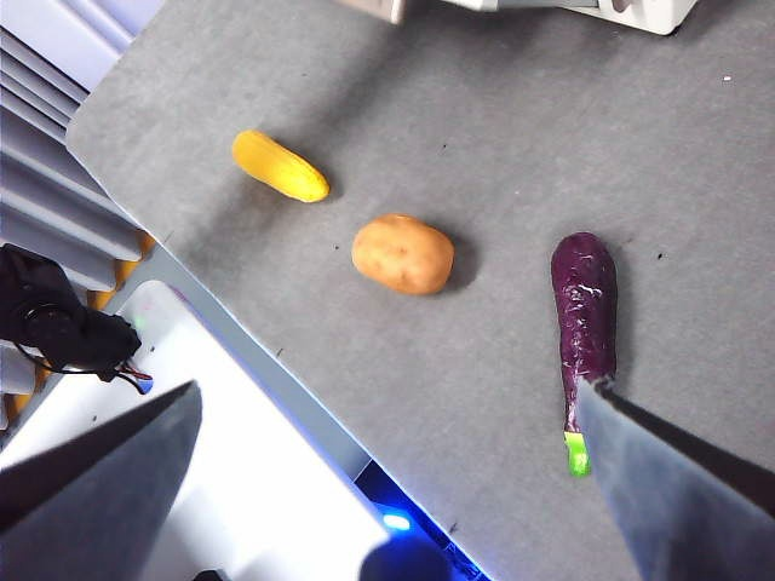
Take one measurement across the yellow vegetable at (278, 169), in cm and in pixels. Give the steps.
True size ≈ 3.9 cm
Edge pixels: (269, 184), (290, 152)
Size in pixels = √((290 - 269)² + (184 - 152)²) = 38 px
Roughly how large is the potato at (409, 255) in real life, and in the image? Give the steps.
True size ≈ 8.4 cm
Edge pixels: (359, 231), (448, 275)
Size in pixels = √((448 - 359)² + (275 - 231)²) = 99 px
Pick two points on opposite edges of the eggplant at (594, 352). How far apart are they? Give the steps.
True size ≈ 3.5 cm
Edge pixels: (561, 355), (614, 351)
Size in pixels = √((614 - 561)² + (355 - 351)²) = 53 px
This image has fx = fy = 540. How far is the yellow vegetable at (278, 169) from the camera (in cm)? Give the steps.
Depth = focal length × true size / size in pixels = 540 × 3.9 / 38 = 55.4 cm
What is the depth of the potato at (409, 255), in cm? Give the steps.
Depth = focal length × true size / size in pixels = 540 × 8.4 / 99 = 45.8 cm
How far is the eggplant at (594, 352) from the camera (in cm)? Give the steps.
Depth = focal length × true size / size in pixels = 540 × 3.5 / 53 = 35.7 cm
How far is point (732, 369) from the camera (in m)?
0.362
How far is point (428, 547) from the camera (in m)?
0.402
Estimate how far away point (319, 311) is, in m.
0.508
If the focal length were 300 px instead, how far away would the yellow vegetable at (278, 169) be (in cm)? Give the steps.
Depth = focal length × true size / size in pixels = 300 × 3.9 / 38 = 30.8 cm
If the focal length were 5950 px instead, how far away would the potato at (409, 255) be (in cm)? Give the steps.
Depth = focal length × true size / size in pixels = 5950 × 8.4 / 99 = 504.8 cm
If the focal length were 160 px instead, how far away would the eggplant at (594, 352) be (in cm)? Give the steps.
Depth = focal length × true size / size in pixels = 160 × 3.5 / 53 = 10.6 cm
